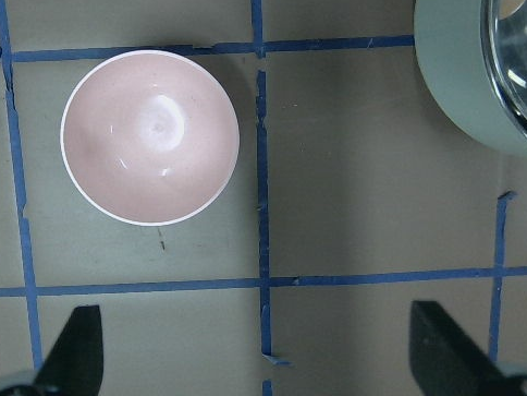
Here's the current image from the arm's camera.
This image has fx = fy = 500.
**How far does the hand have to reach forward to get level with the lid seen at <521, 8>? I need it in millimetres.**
285 millimetres from the fingertips.

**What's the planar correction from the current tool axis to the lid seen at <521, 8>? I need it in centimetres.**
You'd move 24.6 centimetres right and 13.4 centimetres up.

